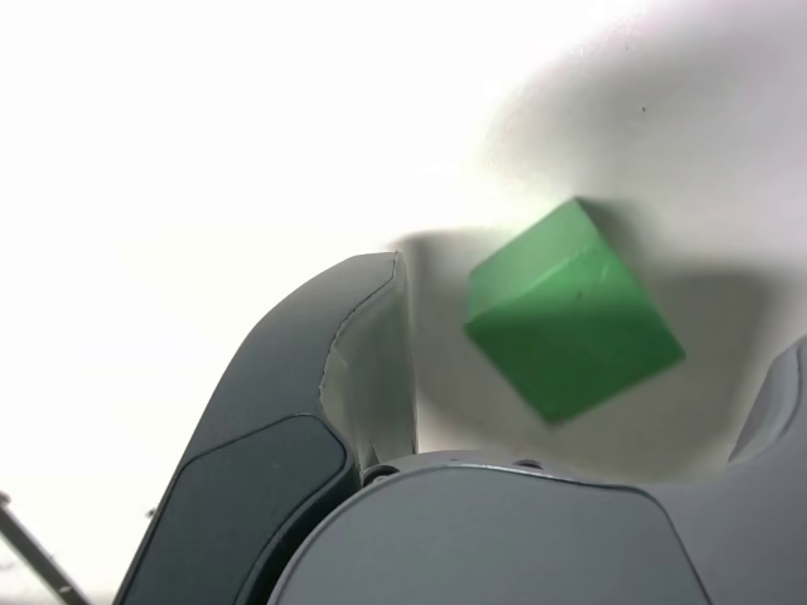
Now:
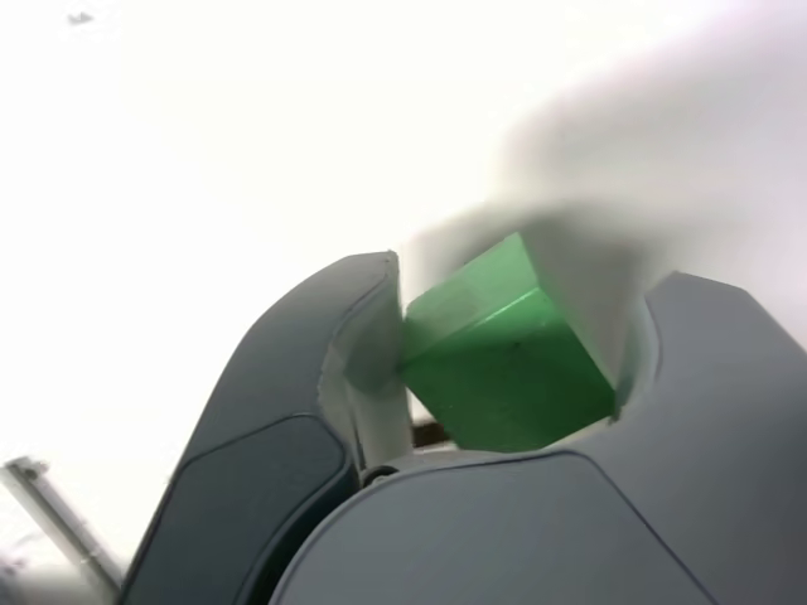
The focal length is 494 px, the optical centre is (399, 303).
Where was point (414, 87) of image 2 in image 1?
[434, 67]
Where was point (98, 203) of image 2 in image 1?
[44, 208]
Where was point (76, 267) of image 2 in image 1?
[24, 283]
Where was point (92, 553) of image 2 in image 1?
[64, 589]
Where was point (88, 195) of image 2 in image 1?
[32, 198]
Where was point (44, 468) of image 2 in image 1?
[5, 499]
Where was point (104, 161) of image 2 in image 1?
[46, 157]
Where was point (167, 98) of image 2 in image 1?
[117, 79]
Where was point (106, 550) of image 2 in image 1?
[78, 586]
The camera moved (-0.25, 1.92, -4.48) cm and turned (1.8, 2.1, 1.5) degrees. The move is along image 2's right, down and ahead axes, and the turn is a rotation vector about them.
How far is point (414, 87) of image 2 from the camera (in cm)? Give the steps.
Same point in image 1: (434, 67)
Lens distortion: small
With the camera's turn undone = (434, 67) rotated by (-1.8, -2.1, -1.5) degrees = (410, 86)
Shift in x = 410 - 414 = -4 px, too small to triangulate
Estimated depth ≈ 18.4 cm
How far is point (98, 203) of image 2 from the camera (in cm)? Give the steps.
Same point in image 1: (44, 208)
Lens distortion: small
With the camera's turn undone = (44, 208) rotated by (-1.8, -2.1, -1.5) degrees = (16, 231)
Shift in x = 16 - 98 = -82 px
Pixels from centre = 16 - 399 = -383 px
Depth = (focal length · move right - pixels from centre · move ahead) / shift = (494 · (-0.25) - (-383) · (-4.48)) / (-82) = (-123.5 - 1715.84) / (-82) = -1839.34 / (-82) = 22.4 cm
